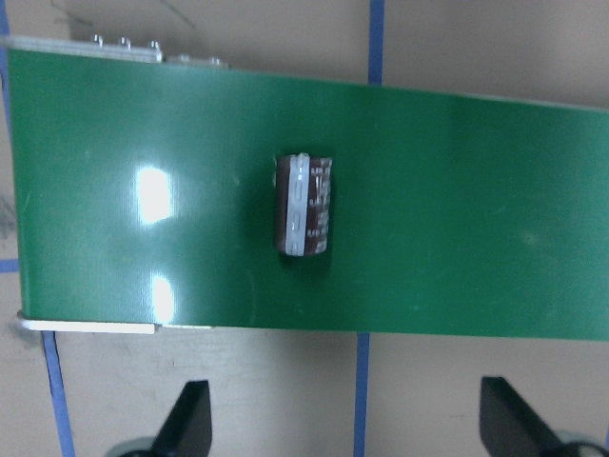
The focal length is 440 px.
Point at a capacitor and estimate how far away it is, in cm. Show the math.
Pixel: (301, 175)
Opposite edges: (299, 256), (304, 153)
Apparent size = √((304 - 299)² + (256 - 153)²) = 103 px
Actual size ≈ 5.9 cm
Distance = focal length · actual size / apparent size = 440 · 5.9 / 103 = 25.2 cm
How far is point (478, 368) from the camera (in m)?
0.38
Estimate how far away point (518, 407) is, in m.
0.12
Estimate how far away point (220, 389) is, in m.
0.36
